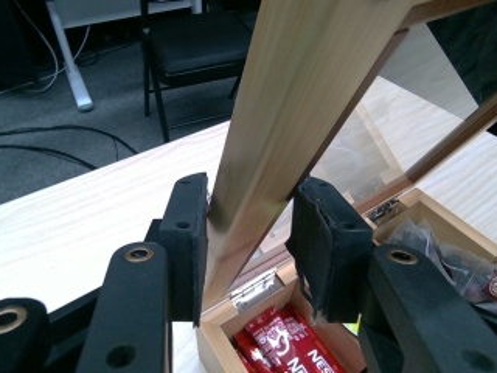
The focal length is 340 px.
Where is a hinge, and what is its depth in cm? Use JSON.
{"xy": [266, 285], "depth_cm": 23.5}
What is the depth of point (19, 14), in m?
1.599
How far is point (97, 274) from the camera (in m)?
0.320
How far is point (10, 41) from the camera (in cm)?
140.3
